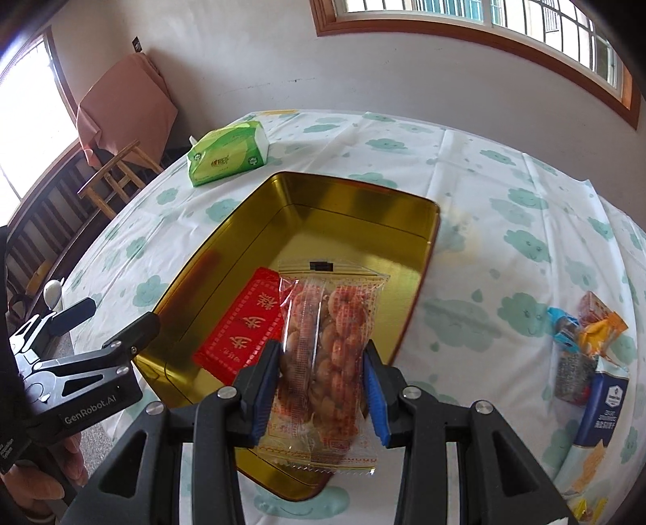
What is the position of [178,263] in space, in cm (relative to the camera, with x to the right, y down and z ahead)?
(-17.2, -1.9, 27.2)

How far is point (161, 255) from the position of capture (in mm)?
289

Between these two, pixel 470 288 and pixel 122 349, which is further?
pixel 470 288

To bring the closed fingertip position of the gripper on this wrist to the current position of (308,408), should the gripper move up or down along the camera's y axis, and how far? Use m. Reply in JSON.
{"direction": "down", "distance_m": 0.021}

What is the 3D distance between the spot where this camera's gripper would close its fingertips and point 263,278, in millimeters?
107

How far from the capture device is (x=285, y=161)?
1.171 ft

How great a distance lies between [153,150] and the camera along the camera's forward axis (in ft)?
5.041

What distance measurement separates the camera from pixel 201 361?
0.181 metres

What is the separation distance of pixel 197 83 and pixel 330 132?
173.7cm

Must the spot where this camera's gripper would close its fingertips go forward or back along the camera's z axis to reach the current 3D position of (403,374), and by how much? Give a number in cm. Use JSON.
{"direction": "forward", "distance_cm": 3.5}

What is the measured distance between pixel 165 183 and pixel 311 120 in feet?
1.131

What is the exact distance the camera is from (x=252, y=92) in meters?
1.185

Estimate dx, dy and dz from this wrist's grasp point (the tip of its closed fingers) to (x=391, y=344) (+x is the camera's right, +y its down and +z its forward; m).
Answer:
(0.055, 0.013, 0.050)

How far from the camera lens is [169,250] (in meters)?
0.291

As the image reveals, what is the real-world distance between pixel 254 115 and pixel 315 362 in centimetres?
70.9

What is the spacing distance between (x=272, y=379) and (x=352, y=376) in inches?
1.37

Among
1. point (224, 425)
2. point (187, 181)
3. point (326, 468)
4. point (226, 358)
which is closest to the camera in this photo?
point (224, 425)

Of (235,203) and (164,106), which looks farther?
(164,106)

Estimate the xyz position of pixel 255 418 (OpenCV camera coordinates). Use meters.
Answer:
(-0.020, 0.045, 0.070)

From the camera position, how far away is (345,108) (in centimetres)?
103.2

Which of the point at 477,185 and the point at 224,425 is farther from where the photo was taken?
the point at 477,185

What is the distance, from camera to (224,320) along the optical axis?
195mm

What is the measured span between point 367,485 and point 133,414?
0.222 meters

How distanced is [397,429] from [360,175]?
306 millimetres

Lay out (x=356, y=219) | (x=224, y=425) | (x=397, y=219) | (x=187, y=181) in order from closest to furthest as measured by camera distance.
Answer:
(x=224, y=425)
(x=397, y=219)
(x=356, y=219)
(x=187, y=181)

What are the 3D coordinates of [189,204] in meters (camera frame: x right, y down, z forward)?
(-0.202, -0.119, 0.343)

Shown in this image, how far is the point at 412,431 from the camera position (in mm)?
60
